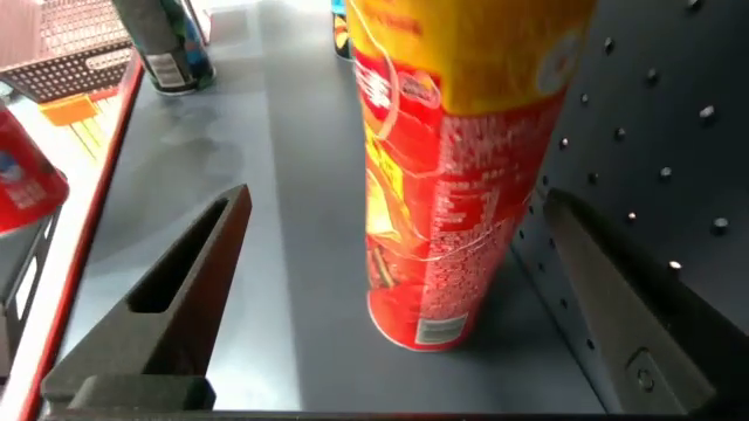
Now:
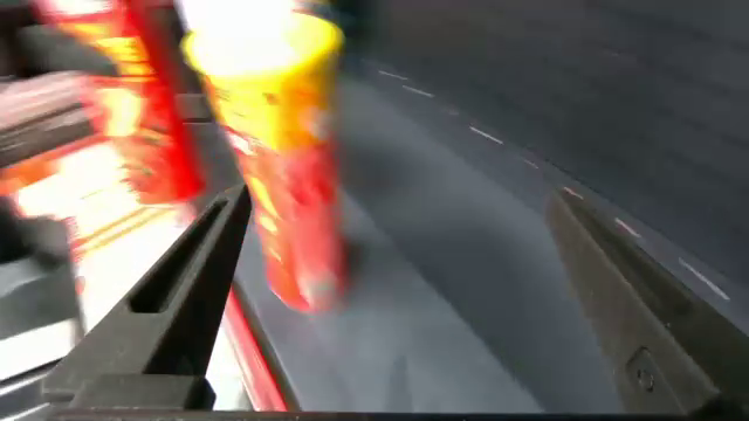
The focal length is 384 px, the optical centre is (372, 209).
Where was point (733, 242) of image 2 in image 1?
out of view
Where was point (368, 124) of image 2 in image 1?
hidden
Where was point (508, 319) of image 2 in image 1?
out of view
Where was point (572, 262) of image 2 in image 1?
on the gripper
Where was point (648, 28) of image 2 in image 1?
out of view
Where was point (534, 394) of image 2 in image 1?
out of view
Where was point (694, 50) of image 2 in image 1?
out of view
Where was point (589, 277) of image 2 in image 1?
on the gripper
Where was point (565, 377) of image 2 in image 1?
out of view
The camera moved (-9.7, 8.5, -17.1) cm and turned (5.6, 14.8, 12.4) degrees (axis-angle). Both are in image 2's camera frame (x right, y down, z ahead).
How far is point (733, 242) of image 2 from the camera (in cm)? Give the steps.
Match in image 1: out of view, so can't triangulate
Estimated depth ≈ 34.3 cm
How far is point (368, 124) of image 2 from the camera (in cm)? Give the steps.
Match in image 1: hidden, so can't triangulate
Estimated depth ≈ 52.8 cm
